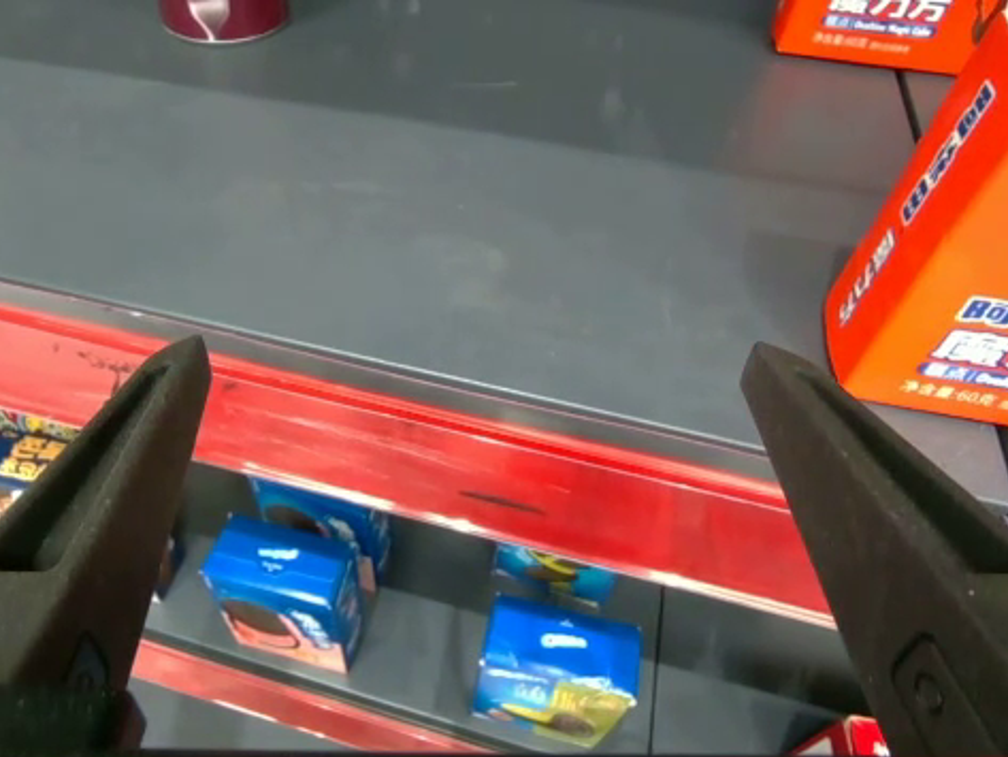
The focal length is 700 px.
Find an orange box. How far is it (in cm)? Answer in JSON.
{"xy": [972, 299], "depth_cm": 15.3}
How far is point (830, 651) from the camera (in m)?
0.498
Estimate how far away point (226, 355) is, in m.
0.192
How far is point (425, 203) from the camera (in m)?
0.232
